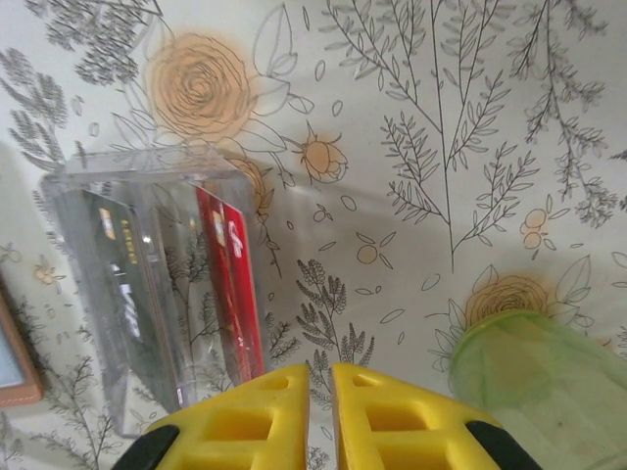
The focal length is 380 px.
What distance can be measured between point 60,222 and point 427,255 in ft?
0.531

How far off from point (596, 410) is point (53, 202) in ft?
0.717

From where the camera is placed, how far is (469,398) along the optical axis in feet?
0.520

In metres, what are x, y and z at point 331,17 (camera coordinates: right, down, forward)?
(0.006, -0.082, 0.143)

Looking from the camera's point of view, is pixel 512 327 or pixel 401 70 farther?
pixel 512 327

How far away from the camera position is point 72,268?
0.165m

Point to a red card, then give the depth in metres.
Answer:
(230, 285), 0.153 metres

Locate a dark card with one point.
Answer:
(117, 264)

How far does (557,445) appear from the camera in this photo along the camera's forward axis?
0.117 meters

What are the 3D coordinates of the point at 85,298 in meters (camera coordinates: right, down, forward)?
(-0.106, 0.029, 0.174)

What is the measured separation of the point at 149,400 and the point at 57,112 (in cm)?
14.4

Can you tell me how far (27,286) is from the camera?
175 millimetres

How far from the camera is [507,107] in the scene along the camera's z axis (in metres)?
0.156

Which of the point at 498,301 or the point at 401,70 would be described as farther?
the point at 498,301

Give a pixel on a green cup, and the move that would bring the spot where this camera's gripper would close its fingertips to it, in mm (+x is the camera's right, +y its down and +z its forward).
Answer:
(539, 382), offset (81, 19, 47)

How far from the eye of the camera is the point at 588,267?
0.591 ft

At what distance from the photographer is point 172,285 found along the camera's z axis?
175 millimetres

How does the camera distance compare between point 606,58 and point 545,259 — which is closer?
point 606,58

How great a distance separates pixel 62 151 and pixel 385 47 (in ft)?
0.450

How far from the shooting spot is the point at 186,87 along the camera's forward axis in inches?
5.89
